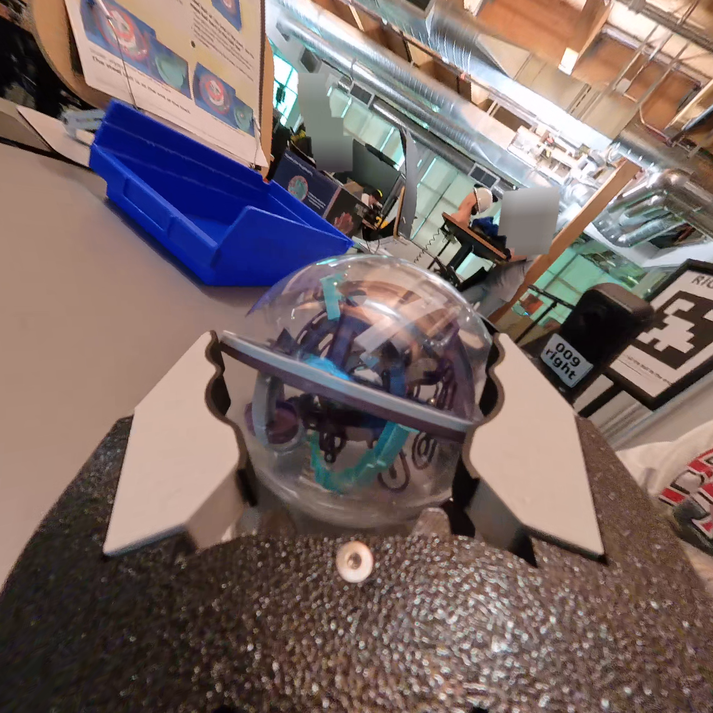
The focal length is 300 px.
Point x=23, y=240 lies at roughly 23.3 centimetres from the camera.
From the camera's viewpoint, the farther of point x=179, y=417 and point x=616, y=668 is point x=179, y=417.
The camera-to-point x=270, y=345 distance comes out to 13.1 centimetres.
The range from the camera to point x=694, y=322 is 63.4 centimetres.
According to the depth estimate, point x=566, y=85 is 290.6 centimetres from the camera.
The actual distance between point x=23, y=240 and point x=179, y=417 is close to 27.9 centimetres.
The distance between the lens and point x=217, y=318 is 30.1 centimetres.
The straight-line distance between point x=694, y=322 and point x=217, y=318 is 92.0 centimetres.
